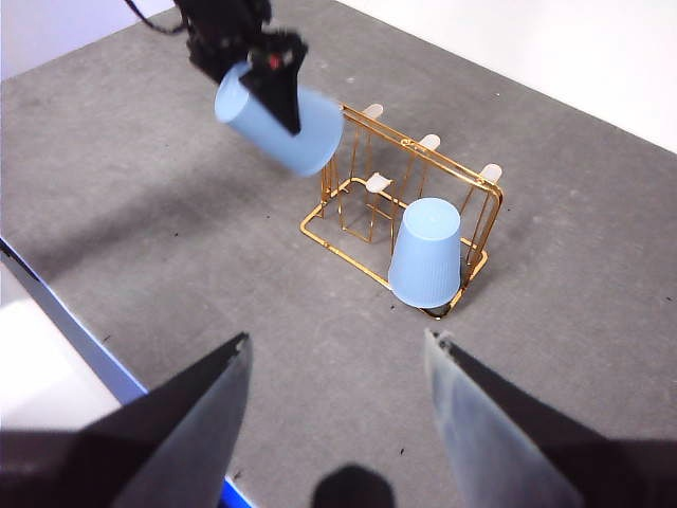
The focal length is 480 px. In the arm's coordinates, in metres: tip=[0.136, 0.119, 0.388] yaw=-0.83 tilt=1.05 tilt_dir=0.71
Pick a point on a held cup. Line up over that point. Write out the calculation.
Held cup: at (307, 143)
Where the gripper would land: below the picture
Error right in the picture ~ -0.029 m
Error up in the picture ~ 0.318 m
Picture right, in the arm's axes = (cos(yaw), sin(yaw)) = (cos(-0.83), sin(-0.83)) = (0.675, -0.738)
Picture up, in the arm's axes = (-sin(yaw), cos(yaw)) = (0.738, 0.675)
Move = error right * picture right + error up * picture up = -0.029 * (0.675, -0.738) + 0.318 * (0.738, 0.675) = (0.215, 0.236) m
New position = tip + move = (0.136, 0.119) + (0.215, 0.236) = (0.351, 0.355) m
Length of the move = sqrt(0.215**2 + 0.236**2) = 0.319 m
Lined up already (within 0.02 m)? 0.319 >= 0.02, so no
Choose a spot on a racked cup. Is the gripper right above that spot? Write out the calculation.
Racked cup: at (425, 255)
Where the gripper would land: below the picture
Error right in the picture ~ 0.093 m
Error up in the picture ~ 0.226 m
Picture right, in the arm's axes = (cos(yaw), sin(yaw)) = (cos(-0.83), sin(-0.83)) = (0.675, -0.738)
Picture up, in the arm's axes = (-sin(yaw), cos(yaw)) = (0.738, 0.675)
Move = error right * picture right + error up * picture up = 0.093 * (0.675, -0.738) + 0.226 * (0.738, 0.675) = (0.230, 0.084) m
New position = tip + move = (0.136, 0.119) + (0.230, 0.084) = (0.366, 0.203) m
Length of the move = sqrt(0.230**2 + 0.084**2) = 0.245 m
Lined up (within 0.02 m)? 0.245 >= 0.02, so no
